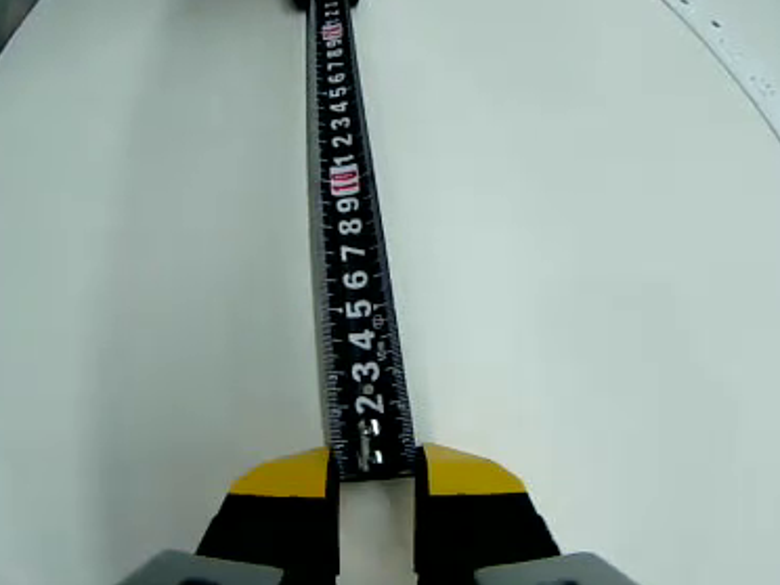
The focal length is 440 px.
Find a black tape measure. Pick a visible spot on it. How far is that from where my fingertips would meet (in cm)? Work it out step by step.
Where the fingertips would meet: pixel (394, 445), depth ≈ 12.5 cm
Black tape measure: pixel (370, 432), depth ≈ 11.6 cm
Forward = object depth - fingertip depth = 11.6 - 12.5 = -0.9 cm
Right of the fingertips ≈ -0.7 cm
Down from the fingertips ≈ -0.9 cm
Distance = √(forward² + right² + down²) = √((-0.9)² + (-0.7)² + (-0.9)²) = 1.5 cm
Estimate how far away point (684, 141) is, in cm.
18.9
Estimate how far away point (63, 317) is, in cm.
14.6
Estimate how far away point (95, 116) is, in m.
0.203
